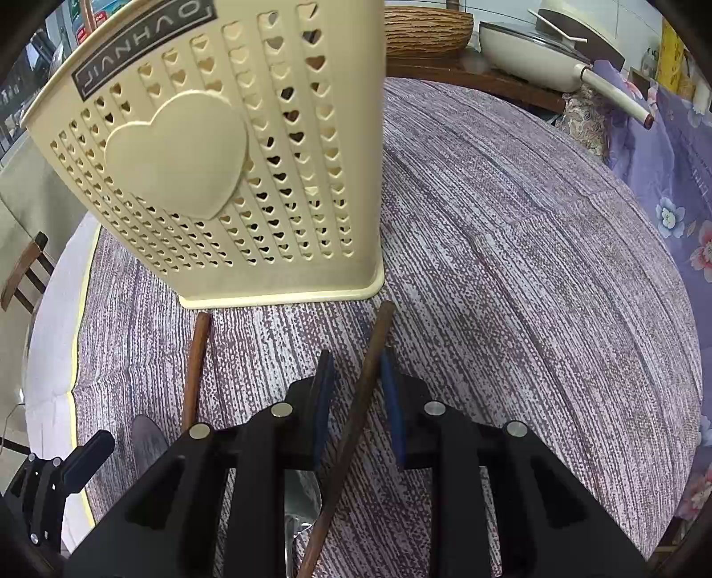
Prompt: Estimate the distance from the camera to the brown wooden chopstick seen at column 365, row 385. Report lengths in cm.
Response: 12.2 centimeters

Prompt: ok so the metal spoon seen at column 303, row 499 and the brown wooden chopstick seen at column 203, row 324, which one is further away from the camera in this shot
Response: the brown wooden chopstick

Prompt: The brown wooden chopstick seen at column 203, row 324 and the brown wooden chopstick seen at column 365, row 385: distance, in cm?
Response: 9.9 centimeters

